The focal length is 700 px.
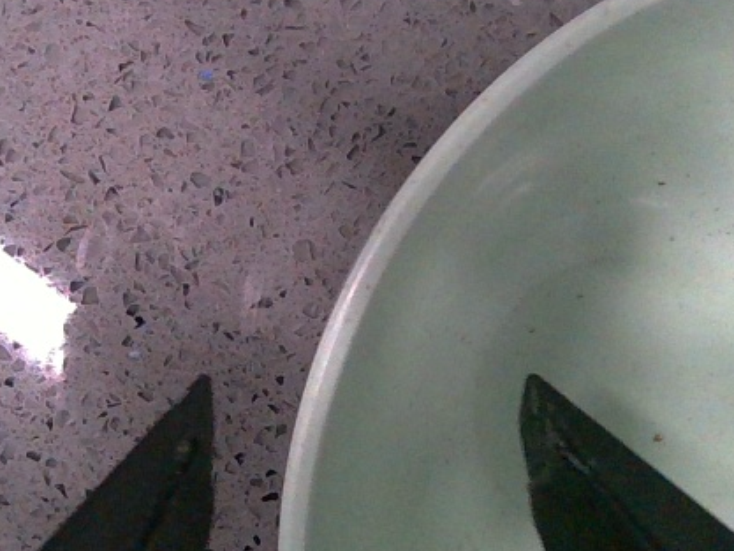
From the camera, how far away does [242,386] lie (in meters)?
0.119

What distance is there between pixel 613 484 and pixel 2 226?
0.095 m

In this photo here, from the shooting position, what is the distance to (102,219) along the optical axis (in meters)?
0.112

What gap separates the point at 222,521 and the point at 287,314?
0.037 m

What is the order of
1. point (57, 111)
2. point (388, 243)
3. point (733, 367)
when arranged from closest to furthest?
point (388, 243) < point (57, 111) < point (733, 367)

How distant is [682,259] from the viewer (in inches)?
5.04

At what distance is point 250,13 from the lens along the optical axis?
4.52 inches

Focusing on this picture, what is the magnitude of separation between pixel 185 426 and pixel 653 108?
7.9 centimetres

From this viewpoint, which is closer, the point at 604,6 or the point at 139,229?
the point at 604,6

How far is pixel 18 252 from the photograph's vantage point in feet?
0.357

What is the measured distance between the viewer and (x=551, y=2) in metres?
0.126

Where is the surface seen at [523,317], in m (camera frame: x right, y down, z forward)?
(0.027, 0.007, 0.124)

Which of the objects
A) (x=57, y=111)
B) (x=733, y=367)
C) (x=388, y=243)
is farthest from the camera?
(x=733, y=367)

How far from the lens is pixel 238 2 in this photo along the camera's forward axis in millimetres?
114

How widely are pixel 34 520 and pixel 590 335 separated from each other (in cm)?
10.0

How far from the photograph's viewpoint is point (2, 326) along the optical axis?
10.9 centimetres

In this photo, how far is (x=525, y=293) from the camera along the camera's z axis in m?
0.124

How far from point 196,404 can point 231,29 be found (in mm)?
63

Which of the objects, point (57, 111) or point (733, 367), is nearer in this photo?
point (57, 111)

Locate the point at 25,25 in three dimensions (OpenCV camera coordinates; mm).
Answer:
(-55, -41, 107)

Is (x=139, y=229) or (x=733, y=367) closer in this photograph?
(x=139, y=229)

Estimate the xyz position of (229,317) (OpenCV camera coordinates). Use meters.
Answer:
(-0.023, 0.007, 0.118)

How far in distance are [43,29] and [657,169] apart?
0.340 feet
